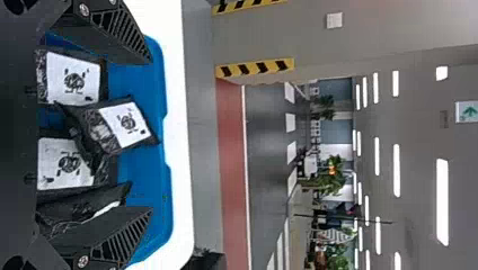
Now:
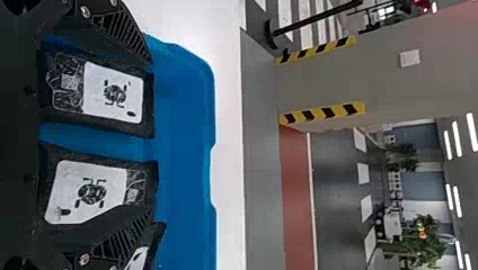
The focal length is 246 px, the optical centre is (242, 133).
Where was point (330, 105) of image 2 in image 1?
[264, 60]
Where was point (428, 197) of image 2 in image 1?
[339, 141]
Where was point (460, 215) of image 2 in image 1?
[359, 154]
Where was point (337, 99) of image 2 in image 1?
[271, 55]
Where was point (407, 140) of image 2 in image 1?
[328, 92]
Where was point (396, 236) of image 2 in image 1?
[312, 174]
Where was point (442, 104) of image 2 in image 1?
[355, 64]
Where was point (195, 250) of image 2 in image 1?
[156, 198]
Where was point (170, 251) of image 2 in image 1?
[134, 201]
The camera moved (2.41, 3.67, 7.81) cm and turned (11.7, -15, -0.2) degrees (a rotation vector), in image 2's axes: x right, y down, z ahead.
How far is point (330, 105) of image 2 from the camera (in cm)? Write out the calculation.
In image 1: (264, 60)
Lens distortion: small
Without the rotation = (264, 60) rotated by (-11.7, 15, 0.2) degrees = (330, 110)
Disparity in y = 110 - 105 = 5 px, too small to triangulate
Estimated depth ≈ 218.4 cm
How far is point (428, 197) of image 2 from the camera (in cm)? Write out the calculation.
In image 1: (339, 141)
Lens distortion: small
Without the rotation = (339, 141) rotated by (-11.7, 15, 0.2) degrees = (429, 199)
Disparity in y = 199 - 197 = 2 px, too small to triangulate
Estimated depth ≈ 1135.9 cm
